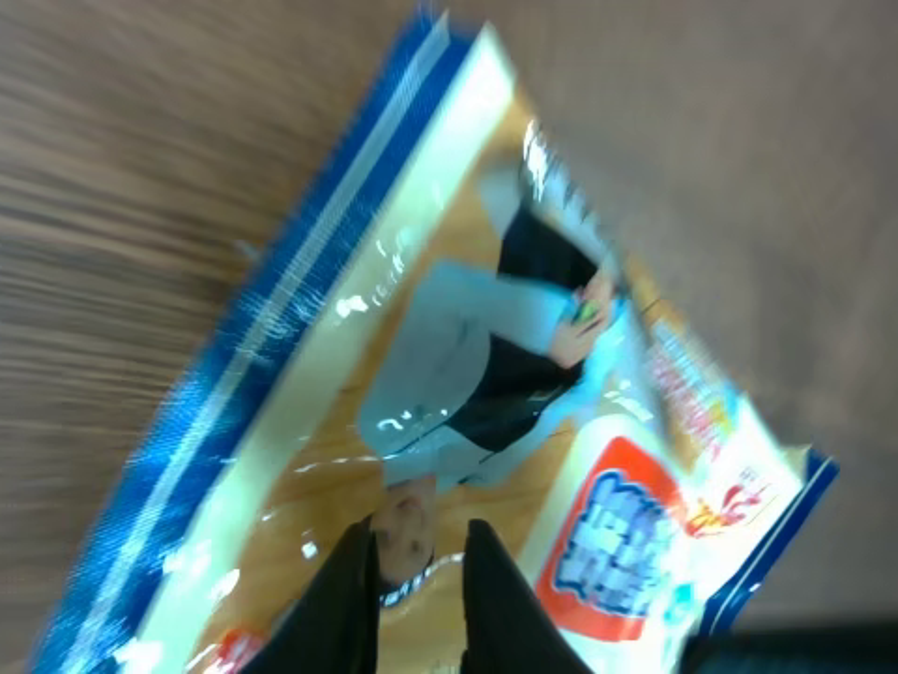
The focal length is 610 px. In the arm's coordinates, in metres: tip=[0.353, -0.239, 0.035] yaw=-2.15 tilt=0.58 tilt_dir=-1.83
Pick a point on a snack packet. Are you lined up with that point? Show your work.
Snack packet: at (451, 375)
Where the gripper would land: (348, 483)
Error right in the image: about 0.021 m
Error up in the image: about 0.020 m
Image right, in the arm's axes = (cos(yaw), sin(yaw)) = (cos(-2.15), sin(-2.15)) = (-0.547, -0.837)
Image up, in the arm's axes = (-sin(yaw), cos(yaw)) = (0.837, -0.547)
Move = error right * image right + error up * image up = 0.021 * (-0.547, -0.837) + 0.020 * (0.837, -0.547) = (0.005, -0.029) m
Goal = tip + move = (0.353, -0.239) + (0.005, -0.029) = (0.358, -0.268) m
Length of the move = sqrt(0.005^2 + (-0.029)^2) = 0.029 m
Lined up (within 0.02 m)? 0.029 >= 0.02, so no
